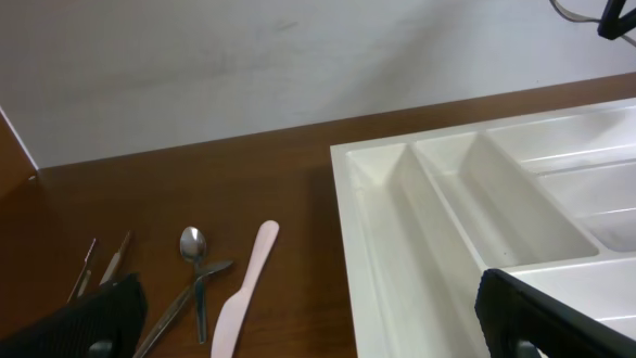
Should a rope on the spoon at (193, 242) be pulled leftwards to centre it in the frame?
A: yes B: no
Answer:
B: no
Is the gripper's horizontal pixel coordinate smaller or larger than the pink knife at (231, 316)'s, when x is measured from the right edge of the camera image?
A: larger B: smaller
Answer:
B: smaller
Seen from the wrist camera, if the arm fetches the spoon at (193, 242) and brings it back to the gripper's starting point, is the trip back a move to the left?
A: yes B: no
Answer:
B: no
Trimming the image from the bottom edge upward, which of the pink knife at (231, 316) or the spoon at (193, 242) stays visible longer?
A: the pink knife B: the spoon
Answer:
B: the spoon
